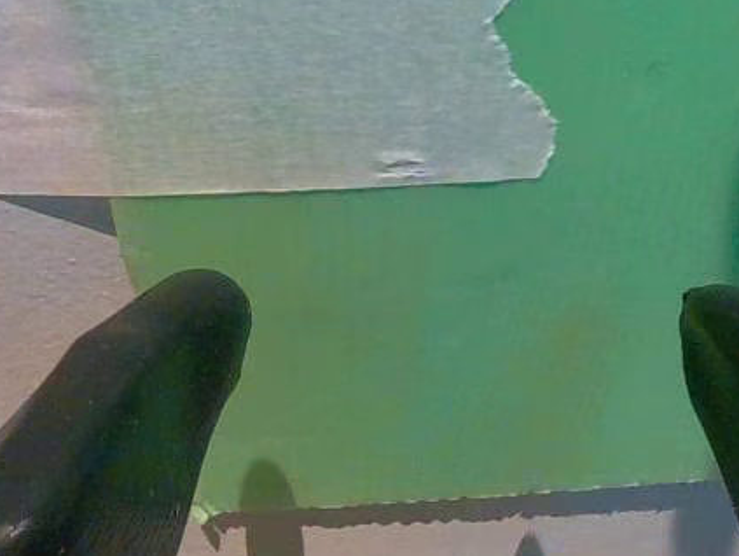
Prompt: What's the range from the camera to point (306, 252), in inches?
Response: 5.7 inches.

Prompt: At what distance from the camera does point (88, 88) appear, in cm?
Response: It's 12.1 centimeters away.

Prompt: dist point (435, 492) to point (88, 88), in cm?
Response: It comes to 12.9 centimeters.

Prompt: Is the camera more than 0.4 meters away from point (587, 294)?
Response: no

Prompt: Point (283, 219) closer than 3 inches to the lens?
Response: no

